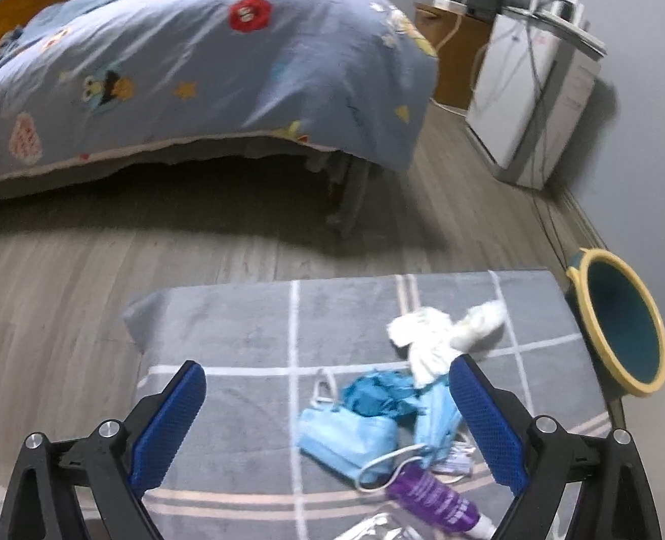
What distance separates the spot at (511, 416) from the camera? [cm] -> 7.0
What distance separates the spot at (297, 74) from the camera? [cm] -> 45.1
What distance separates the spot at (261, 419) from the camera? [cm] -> 24.4
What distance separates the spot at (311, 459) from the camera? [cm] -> 22.8
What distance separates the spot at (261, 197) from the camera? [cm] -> 75.4
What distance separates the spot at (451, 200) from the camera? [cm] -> 83.6
